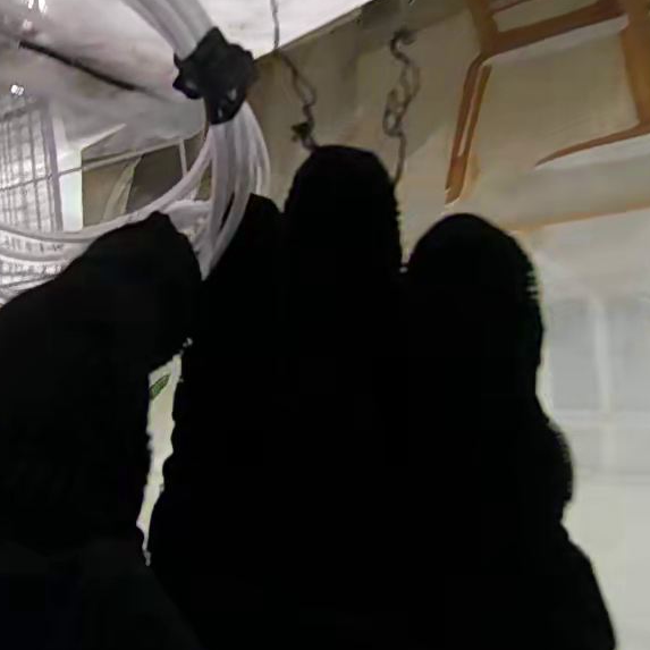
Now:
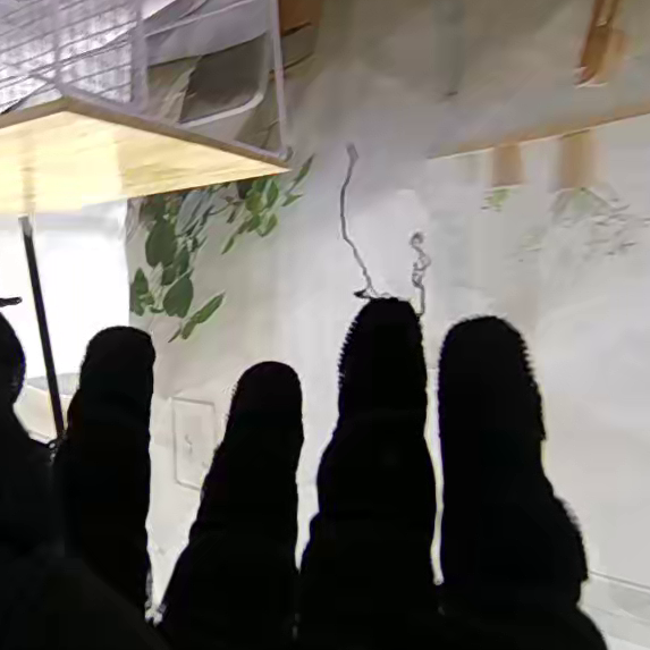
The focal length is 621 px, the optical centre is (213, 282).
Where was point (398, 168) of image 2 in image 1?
hidden
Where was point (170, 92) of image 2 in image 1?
[117, 184]
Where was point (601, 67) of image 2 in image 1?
[461, 190]
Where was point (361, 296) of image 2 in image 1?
hidden
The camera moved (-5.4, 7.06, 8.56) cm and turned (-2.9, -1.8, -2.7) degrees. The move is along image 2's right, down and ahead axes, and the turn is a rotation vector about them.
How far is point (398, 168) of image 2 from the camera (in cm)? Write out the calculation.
Match in image 1: hidden, so can't triangulate
Estimated depth ≈ 65.6 cm
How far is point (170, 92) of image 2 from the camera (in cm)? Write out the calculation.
Match in image 1: (117, 184)
Lens distortion: small
With the camera's turn undone = (117, 184) rotated by (2.9, 1.8, 2.7) degrees = (142, 148)
Parallax in y = 148 - 92 = 56 px
Pixels from centre = 148 - 282 = -134 px
Depth = (focal length * move down - pixels from centre * move ahead) / parallax = (621 * 7.06 - (-134) * 8.56) / 56 = (4384.26 - (-1147.04)) / 56 = 5531.3 / 56 = 98.8 cm
